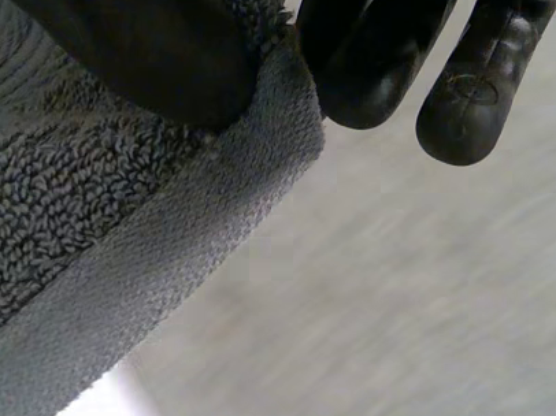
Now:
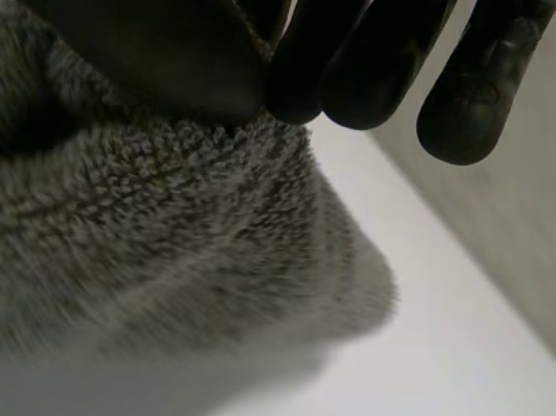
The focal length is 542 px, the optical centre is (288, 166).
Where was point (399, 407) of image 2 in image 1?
out of view
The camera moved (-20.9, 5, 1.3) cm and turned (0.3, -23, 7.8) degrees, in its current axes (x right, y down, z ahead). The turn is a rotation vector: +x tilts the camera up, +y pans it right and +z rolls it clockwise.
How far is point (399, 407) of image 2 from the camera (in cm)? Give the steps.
Same point in image 1: out of view, so can't triangulate
Depth ≈ 43.1 cm
